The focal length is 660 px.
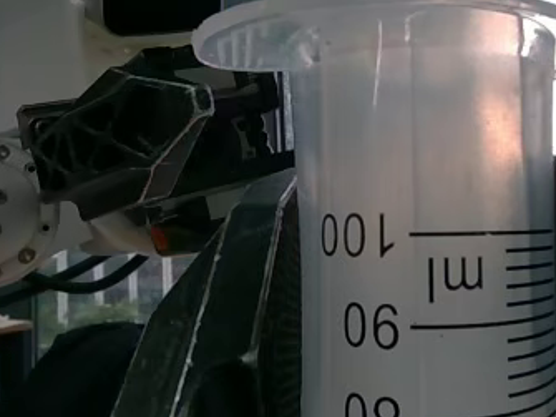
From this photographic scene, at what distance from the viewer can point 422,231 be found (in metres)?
0.076

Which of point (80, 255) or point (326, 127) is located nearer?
point (326, 127)

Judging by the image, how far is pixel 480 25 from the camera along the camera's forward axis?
7.5 centimetres

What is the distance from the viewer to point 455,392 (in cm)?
7.8

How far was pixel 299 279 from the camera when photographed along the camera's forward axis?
0.083 m

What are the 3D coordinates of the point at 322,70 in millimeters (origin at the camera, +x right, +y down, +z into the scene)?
(6, -18, 82)

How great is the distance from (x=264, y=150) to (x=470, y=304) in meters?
0.139

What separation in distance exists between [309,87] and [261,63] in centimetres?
1.5

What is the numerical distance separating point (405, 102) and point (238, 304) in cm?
3.0

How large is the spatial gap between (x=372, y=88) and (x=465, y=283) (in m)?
0.026

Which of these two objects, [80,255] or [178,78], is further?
[80,255]

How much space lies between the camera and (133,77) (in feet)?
0.557

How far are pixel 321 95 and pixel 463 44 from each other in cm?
1.9

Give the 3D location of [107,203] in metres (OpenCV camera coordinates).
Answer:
(-0.043, -0.002, 0.175)

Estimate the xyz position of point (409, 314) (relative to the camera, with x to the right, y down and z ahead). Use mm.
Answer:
(15, 12, 77)

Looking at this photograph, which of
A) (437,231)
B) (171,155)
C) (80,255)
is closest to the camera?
(437,231)

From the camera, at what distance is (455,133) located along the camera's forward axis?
0.248ft

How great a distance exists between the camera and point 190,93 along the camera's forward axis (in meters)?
0.159

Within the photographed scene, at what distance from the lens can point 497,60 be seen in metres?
0.076

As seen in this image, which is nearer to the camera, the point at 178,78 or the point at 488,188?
the point at 488,188

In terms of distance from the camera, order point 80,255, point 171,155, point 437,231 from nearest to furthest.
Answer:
point 437,231
point 171,155
point 80,255

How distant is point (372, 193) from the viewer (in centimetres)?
7.8

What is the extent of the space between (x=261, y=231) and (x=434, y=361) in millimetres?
25
